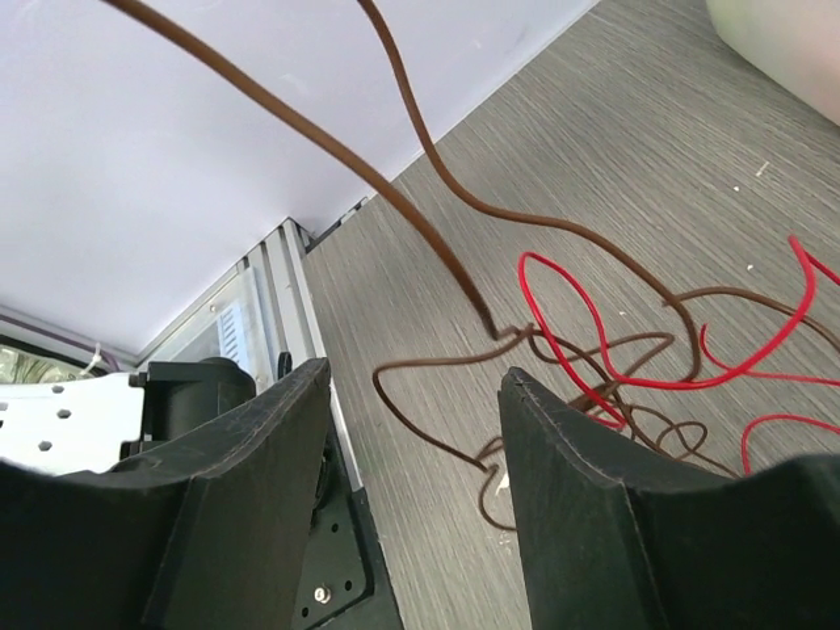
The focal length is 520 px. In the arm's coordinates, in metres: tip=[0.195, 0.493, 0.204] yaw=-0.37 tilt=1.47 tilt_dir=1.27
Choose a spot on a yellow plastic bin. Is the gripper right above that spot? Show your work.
Yellow plastic bin: pixel (789, 38)
Where the gripper would land: (602, 503)
Gap right in the picture ~ 0.155 m
Gap up in the picture ~ 0.196 m
Picture right, in the arm's axes = (cos(yaw), sin(yaw)) = (cos(-0.37), sin(-0.37)) = (0.932, -0.362)
Picture up, in the arm's axes = (-sin(yaw), cos(yaw)) = (0.362, 0.932)
Move = gap right * picture right + gap up * picture up = 0.155 * (0.932, -0.362) + 0.196 * (0.362, 0.932) = (0.215, 0.127) m
Goal = tip + move = (0.195, 0.493) + (0.215, 0.127) = (0.410, 0.620) m
Length of the move = sqrt(0.215**2 + 0.127**2) = 0.250 m
Lined up (within 0.02 m)? 0.250 >= 0.02, so no
